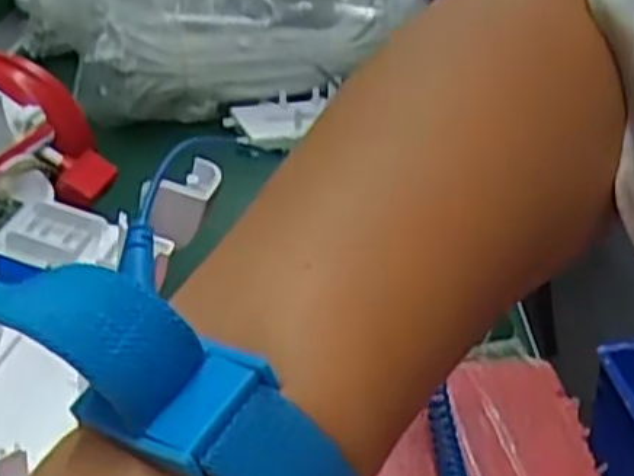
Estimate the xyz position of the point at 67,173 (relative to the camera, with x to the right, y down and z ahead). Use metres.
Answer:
(-0.115, -0.029, 0.440)

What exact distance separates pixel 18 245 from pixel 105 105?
292 millimetres

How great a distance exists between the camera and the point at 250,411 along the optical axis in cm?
15.9

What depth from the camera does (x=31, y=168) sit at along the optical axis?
1.421 feet

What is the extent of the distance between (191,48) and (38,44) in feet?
0.645

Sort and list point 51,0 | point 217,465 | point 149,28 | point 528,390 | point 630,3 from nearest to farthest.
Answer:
point 217,465
point 630,3
point 528,390
point 149,28
point 51,0

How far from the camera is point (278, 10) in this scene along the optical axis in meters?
0.675

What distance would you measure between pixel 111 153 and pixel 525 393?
0.376 meters

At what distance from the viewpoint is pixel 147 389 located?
15.7 centimetres

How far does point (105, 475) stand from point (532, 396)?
0.237m

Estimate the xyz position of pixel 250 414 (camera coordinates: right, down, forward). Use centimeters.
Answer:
(-1.1, 3.0, 15.9)

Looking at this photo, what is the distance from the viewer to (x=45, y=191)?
1.426 ft

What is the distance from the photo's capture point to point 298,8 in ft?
2.242

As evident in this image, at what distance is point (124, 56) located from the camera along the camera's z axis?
62.4 cm

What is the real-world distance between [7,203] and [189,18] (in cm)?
27.2

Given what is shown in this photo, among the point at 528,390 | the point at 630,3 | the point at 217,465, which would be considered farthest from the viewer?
the point at 528,390

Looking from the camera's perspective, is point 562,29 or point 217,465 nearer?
point 217,465

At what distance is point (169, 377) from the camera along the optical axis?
0.159m

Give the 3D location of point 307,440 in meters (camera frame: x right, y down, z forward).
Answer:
(-0.002, 0.035, 0.161)

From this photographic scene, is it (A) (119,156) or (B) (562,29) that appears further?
(A) (119,156)

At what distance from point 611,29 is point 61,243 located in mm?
254

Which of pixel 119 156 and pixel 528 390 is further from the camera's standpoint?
pixel 119 156

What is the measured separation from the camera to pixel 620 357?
1.117 metres
